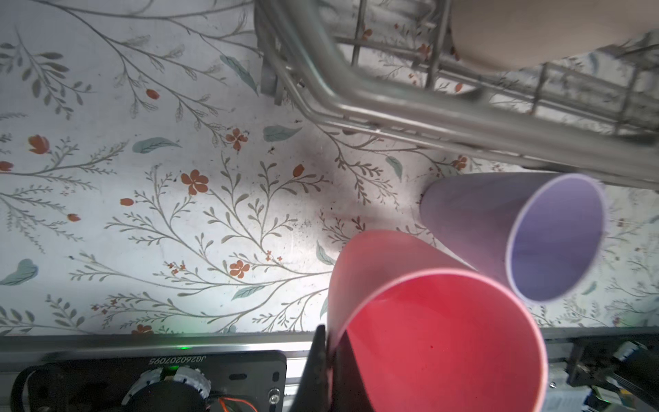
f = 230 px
**Could you estimate how far the spot at <126, 212> is from the camera (mm)? Digits only.**
181

**How far off is the spot at <488, 63> from whoever took this picture (mm)? Digits only.**
162

**Distance, the spot at <175, 49> to the spot at <488, 63> (mm)? Digits only.**
225

**Depth estimate for the spot at <345, 63>, please. [mm] Digits only.**
63

**The spot at <510, 24> and the spot at <175, 49>: which is further from the camera?**
spot at <175, 49>

**What depth does the camera see the spot at <291, 276> at (mm)? Digits only.**
219

**Estimate the real-world distance between the spot at <388, 41> and the spot at <126, 212>. [mm] Digits only.**
251

**Estimate, in the real 3D scene, the distance from the spot at <510, 24> to the spot at <291, 276>. [mm] Digits only.**
231

